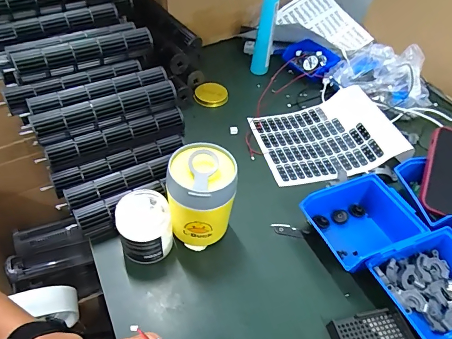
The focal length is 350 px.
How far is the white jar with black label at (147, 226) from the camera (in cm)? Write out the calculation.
Edges: (144, 189), (144, 264)
Actual size ≈ 10.5 cm
Size in the image = 264 - 189 = 75 px
Distance from the camera = focal length · actual size / size in the image = 350 · 10.5 / 75 = 49.0 cm
